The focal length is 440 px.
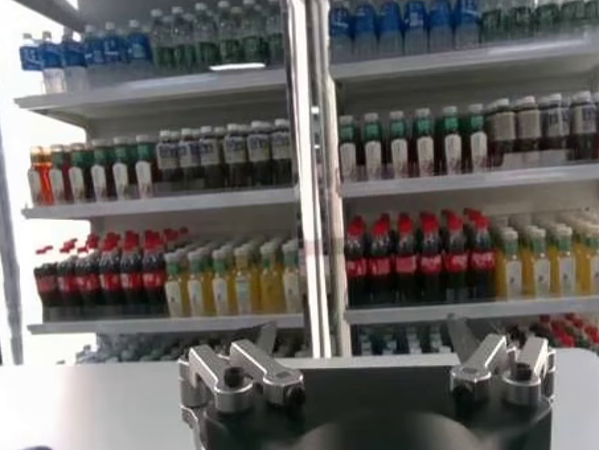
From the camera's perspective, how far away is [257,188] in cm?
131.0

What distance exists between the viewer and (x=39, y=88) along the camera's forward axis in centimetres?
148.7

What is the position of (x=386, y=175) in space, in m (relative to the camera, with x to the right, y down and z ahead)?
(0.252, -0.142, 1.243)

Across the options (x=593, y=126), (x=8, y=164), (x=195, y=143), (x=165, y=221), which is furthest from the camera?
(x=8, y=164)

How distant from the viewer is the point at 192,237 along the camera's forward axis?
1.621 meters

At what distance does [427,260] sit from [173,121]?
3.430 ft

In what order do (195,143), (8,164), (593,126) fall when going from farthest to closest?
(8,164), (195,143), (593,126)

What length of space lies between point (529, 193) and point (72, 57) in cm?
154.2

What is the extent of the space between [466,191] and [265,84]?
0.747 m

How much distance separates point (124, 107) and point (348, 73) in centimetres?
79.1

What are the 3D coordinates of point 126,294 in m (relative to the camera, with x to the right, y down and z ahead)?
(-0.518, 0.211, 1.390)

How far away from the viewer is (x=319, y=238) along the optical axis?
3.731 feet

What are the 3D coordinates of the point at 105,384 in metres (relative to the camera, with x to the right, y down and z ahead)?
(-0.298, 0.247, 0.710)

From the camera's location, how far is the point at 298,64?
44.15 inches

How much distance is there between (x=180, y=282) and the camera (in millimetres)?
1347

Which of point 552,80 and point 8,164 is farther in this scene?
point 8,164

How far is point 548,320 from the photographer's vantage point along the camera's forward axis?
1256mm

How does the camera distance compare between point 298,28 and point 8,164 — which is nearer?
point 298,28

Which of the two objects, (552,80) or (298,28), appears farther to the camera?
(552,80)

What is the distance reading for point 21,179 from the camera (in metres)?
2.188

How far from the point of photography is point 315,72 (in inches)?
45.88

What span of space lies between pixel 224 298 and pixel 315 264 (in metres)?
0.344

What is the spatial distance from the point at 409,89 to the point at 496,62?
28.9 centimetres
